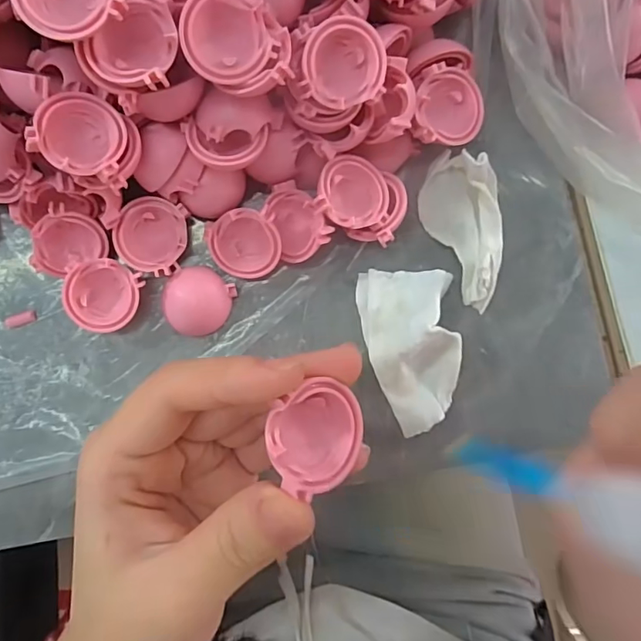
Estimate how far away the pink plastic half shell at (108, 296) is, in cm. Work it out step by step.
Edge pixels: (61, 296), (140, 296)
Real size ≈ 3.2 cm
Apparent size = 140 − 61 = 79 px
Focal length ≈ 500 px
Depth = focal length × real size ÷ apparent size = 500 × 3.2 ÷ 79 = 20.3 cm
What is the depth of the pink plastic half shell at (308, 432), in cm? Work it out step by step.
Edge pixels: (310, 378), (310, 502)
Real size ≈ 3.5 cm
Apparent size = 502 − 378 = 124 px
Depth = focal length × real size ÷ apparent size = 500 × 3.5 ÷ 124 = 14.1 cm
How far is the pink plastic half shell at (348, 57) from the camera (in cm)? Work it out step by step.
Edge pixels: (342, 14), (342, 110)
Real size ≈ 3.3 cm
Apparent size = 110 − 14 = 96 px
Depth = focal length × real size ÷ apparent size = 500 × 3.3 ÷ 96 = 17.2 cm
